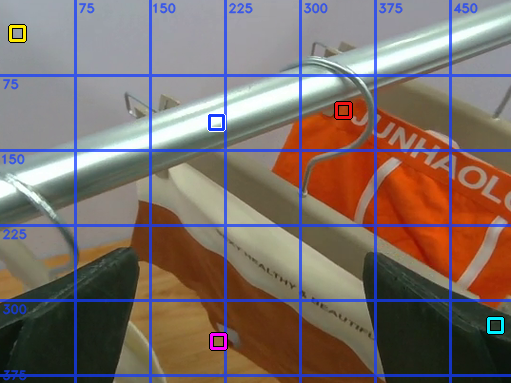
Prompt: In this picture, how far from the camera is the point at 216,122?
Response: 14.7 cm.

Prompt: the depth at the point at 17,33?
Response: 46.3 cm.

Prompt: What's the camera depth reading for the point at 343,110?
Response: 33.9 cm.

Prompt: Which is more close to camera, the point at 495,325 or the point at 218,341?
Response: The point at 495,325.

